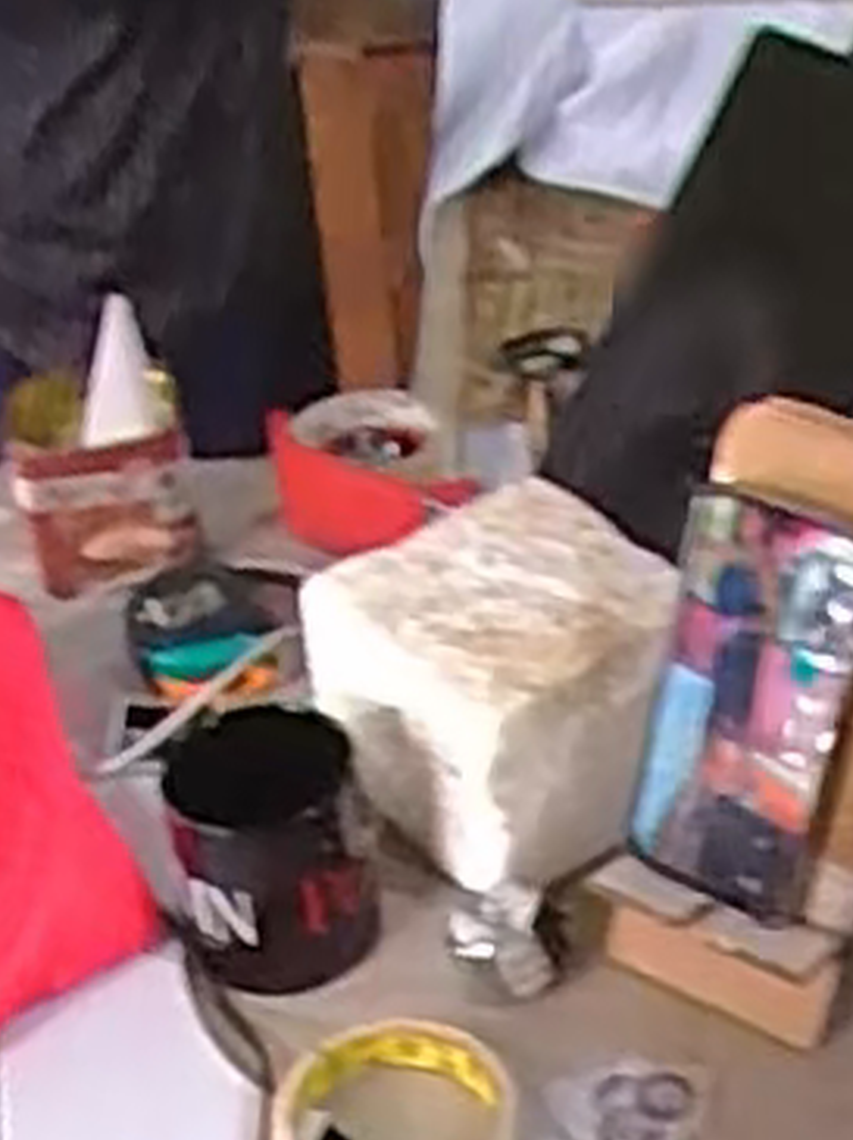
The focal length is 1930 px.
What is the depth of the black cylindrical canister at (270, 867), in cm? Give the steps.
Edge pixels: (241, 707), (304, 992)
Physical span ≈ 12.3 cm
Apparent span = √((304 - 241)² + (992 - 707)²) = 292 px
Depth = focal length · physical span / apparent span = 1930 · 12.3 / 292 = 81.3 cm
